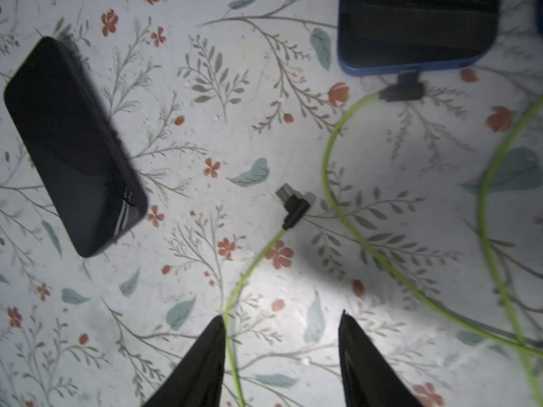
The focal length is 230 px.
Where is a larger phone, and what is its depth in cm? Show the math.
Pixel: (93, 187)
Endpoints: (26, 59), (118, 236)
Size in the image = √((118 - 26)² + (236 - 59)²) = 199 px
True size ≈ 14.6 cm
Distance from the camera = focal length × true size / size in the image = 230 × 14.6 / 199 = 16.9 cm
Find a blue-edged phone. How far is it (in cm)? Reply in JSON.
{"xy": [396, 36], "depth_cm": 11.3}
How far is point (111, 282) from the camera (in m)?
0.171
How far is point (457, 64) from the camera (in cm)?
10.9
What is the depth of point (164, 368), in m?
0.162
